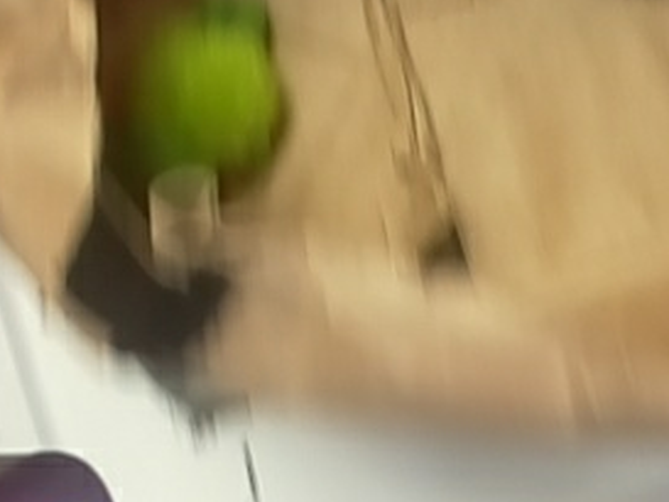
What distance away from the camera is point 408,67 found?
0.809 feet

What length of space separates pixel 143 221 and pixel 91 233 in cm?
1.2

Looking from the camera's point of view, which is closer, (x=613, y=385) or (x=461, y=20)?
(x=613, y=385)

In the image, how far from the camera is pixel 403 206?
0.805 ft

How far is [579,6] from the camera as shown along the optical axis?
0.241 m

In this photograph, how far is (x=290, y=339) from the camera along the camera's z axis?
13.3 centimetres

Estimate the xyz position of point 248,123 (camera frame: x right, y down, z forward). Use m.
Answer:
(-0.025, -0.037, 0.234)

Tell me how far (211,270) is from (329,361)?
0.95 inches

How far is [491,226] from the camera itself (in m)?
0.242

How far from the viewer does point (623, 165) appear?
9.31 inches

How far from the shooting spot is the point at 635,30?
23.7cm

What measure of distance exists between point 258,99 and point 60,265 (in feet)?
0.346

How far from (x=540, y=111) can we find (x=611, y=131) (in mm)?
22

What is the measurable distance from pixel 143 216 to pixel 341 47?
13.7cm

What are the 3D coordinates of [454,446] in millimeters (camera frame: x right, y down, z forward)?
(36, 59, 244)

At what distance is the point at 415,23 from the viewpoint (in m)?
0.249

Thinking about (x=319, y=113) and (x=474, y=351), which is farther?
(x=319, y=113)

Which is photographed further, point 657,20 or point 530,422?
point 657,20

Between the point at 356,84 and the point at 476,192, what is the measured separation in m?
0.050

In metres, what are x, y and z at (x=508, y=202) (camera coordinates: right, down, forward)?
(0.052, -0.015, 0.242)

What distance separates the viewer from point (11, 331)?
271mm
